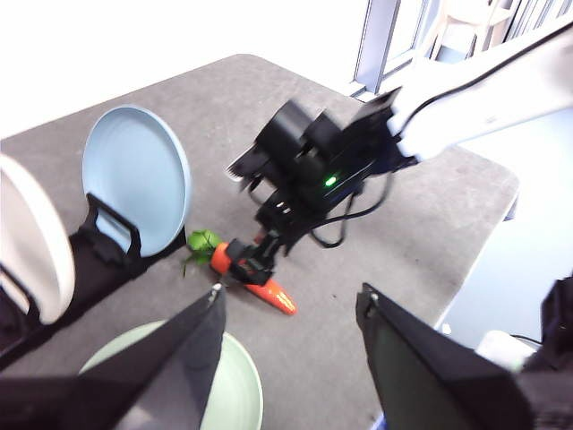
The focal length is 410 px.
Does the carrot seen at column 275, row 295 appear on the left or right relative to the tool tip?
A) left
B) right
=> A)
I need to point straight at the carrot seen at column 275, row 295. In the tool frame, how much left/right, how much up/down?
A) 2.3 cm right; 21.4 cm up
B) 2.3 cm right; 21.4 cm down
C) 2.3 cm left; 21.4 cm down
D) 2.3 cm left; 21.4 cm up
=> C)
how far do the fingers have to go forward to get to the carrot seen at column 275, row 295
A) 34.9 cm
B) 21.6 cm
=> A)
